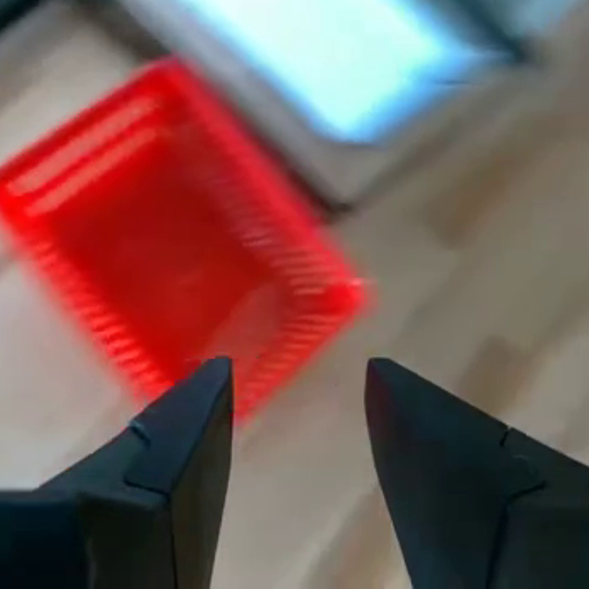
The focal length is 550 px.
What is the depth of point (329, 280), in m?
0.272
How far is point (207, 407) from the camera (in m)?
0.081
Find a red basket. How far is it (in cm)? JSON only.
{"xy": [151, 214], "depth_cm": 30.0}
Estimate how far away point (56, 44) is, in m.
0.304
